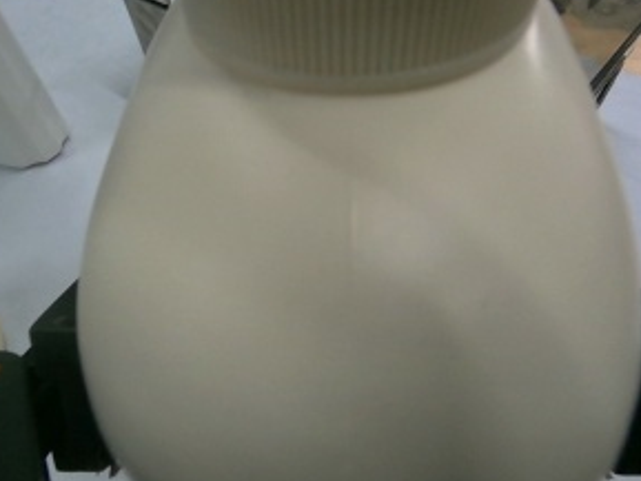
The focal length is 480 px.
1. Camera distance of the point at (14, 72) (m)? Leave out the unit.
0.260
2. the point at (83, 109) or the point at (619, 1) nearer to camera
point at (619, 1)
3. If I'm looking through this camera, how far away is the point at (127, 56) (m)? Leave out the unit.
0.366
